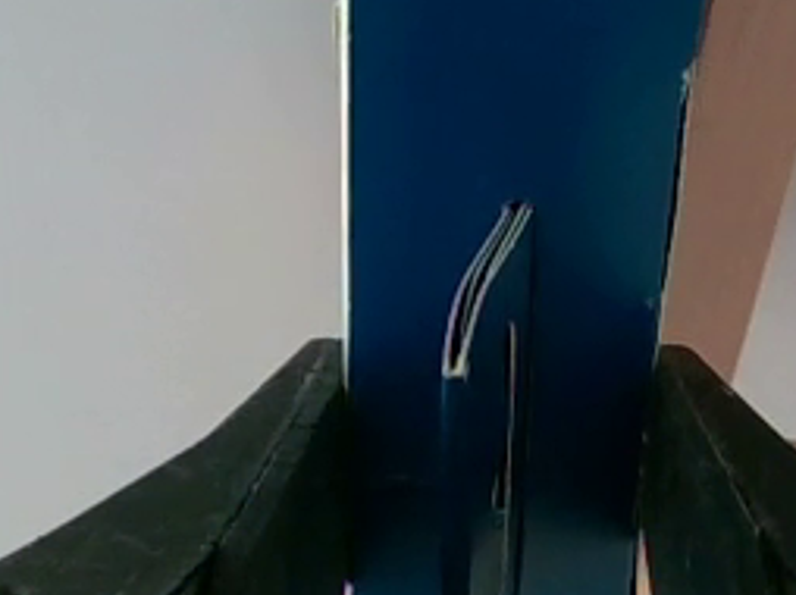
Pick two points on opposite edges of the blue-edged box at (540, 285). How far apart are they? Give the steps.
Physical size ≈ 3.1 cm
Endpoints: (350, 282), (664, 287)
Size in the image = √((664 − 350)² + (287 − 282)²) = 314 px
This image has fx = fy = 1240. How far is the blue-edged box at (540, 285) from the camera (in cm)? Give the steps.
Depth = focal length × physical size ÷ size in the image = 1240 × 3.1 ÷ 314 = 12.2 cm
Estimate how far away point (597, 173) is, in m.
0.119
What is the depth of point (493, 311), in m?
0.120
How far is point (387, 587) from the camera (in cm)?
13.4
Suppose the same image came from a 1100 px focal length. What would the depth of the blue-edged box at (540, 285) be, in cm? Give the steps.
Depth = focal length × physical size ÷ size in the image = 1100 × 3.1 ÷ 314 = 10.9 cm
